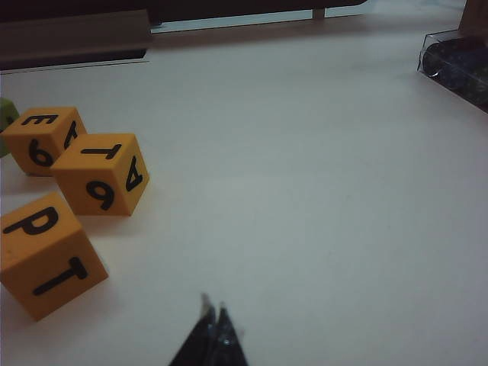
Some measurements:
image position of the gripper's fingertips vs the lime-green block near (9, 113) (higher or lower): Lower.
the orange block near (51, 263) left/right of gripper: Left.
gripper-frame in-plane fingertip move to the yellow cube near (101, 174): 11 cm to the left and 5 cm down.
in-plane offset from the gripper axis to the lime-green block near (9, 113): 25 cm to the left and 5 cm down.
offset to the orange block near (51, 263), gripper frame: 11 cm to the left, 7 cm down and 9 cm forward.
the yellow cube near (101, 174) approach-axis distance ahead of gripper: 16 cm.
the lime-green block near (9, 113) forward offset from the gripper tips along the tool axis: 29 cm.
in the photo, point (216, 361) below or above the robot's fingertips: Below.
